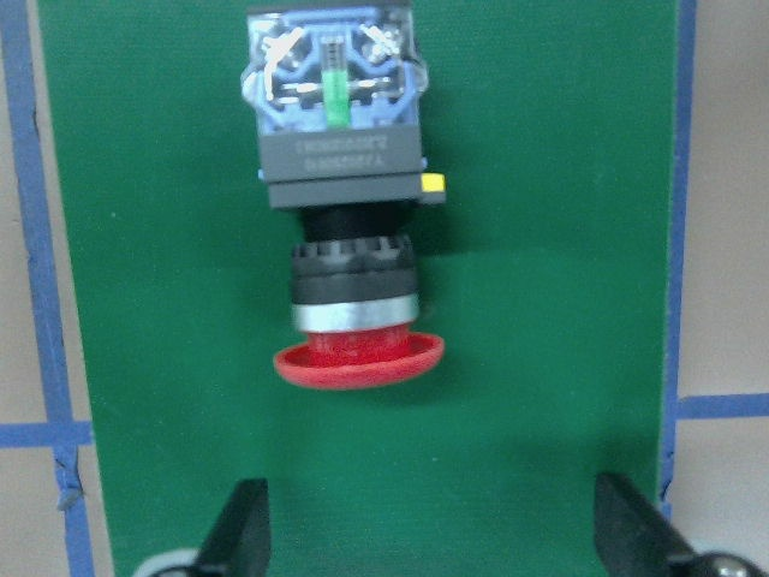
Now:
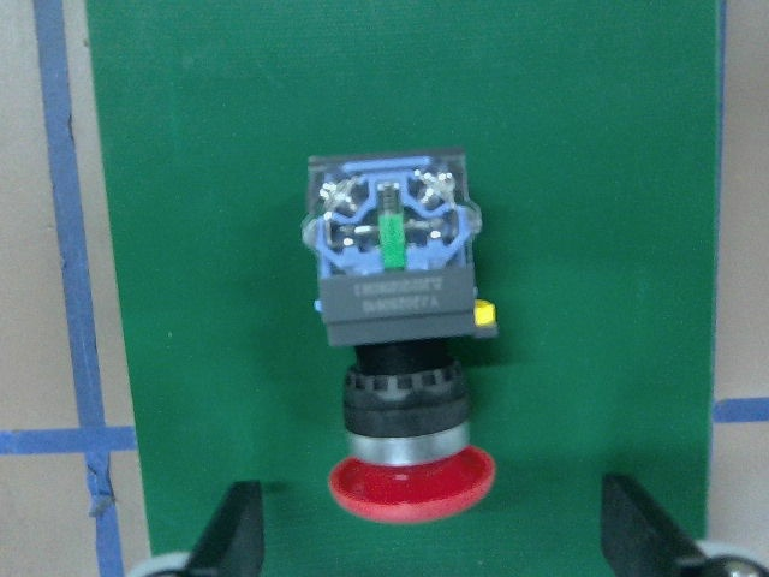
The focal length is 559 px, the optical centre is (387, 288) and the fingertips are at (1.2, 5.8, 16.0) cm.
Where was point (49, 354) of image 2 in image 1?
[16, 352]
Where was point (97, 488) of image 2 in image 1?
[66, 482]
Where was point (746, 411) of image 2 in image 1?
[707, 408]
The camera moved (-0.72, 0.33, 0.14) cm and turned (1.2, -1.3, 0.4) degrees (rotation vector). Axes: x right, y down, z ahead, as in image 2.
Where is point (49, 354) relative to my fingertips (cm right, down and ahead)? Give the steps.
Match in image 1: (16, 352)
Lens distortion: small, but the point shifts too little to triangulate reliably
Estimated depth ≈ 21.3 cm
Right of the camera = (x − centre x) × depth / focal length = (49 − 387) × 21.3 / 559 = -12.9 cm
Down from the camera = (y − centre y) × depth / focal length = (354 − 288) × 21.3 / 559 = 2.5 cm
From the fingertips = (right, down, depth) − fingertips = (-12.9, 2.5, 21.3) − (1.2, 5.8, 16.0) = (-14.1, -3.3, 5.3) cm
Between the fingers? no
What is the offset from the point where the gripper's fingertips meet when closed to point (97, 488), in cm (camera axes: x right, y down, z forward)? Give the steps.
Match in image 1: (66, 482)
Lens distortion: small, but the point shifts too little to triangulate reliably
Estimated depth ≈ 22.1 cm
Right of the camera = (x − centre x) × depth / focal length = (97 − 387) × 22.1 / 559 = -11.5 cm
Down from the camera = (y − centre y) × depth / focal length = (488 − 288) × 22.1 / 559 = 7.9 cm
From the fingertips = (right, down, depth) − fingertips = (-11.5, 7.9, 22.1) − (1.2, 5.8, 16.0) = (-12.7, 2.1, 6.1) cm
Between the fingers? no
